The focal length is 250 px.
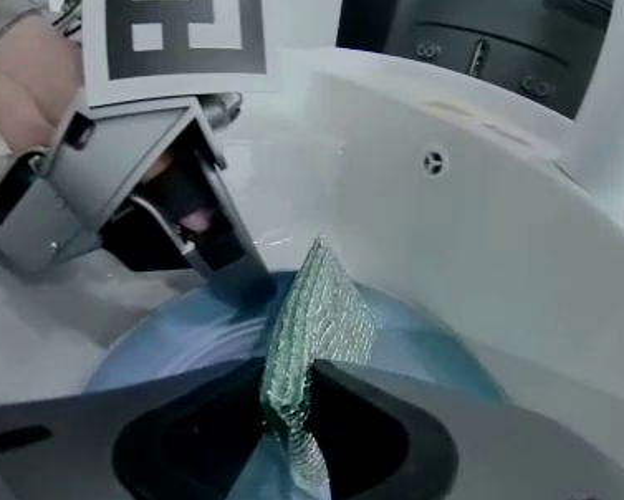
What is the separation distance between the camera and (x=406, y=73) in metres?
0.25

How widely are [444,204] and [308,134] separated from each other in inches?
6.04

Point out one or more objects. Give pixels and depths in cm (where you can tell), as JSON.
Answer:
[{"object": "plate", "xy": [171, 340], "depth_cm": 12.9}, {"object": "scrubber", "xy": [305, 315]}]

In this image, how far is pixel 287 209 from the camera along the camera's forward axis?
25.0cm

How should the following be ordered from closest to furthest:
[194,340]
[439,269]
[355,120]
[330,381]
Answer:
[330,381], [194,340], [439,269], [355,120]

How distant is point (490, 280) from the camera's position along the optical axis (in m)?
0.15

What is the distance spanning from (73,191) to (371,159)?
0.715 ft

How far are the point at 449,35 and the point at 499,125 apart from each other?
40.8 cm

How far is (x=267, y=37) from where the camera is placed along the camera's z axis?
0.226ft

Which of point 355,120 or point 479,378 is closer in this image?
point 479,378

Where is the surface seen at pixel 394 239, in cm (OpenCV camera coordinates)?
(7.1, -0.9, 21.1)

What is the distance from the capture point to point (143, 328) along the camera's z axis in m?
0.12

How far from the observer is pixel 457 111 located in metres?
0.17

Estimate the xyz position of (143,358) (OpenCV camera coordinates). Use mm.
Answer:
(-95, 63, 118)

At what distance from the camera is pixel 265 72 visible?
0.07 meters

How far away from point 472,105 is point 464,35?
13.60 inches

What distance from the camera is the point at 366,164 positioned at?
0.23 m

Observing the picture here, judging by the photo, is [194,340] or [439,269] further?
[439,269]
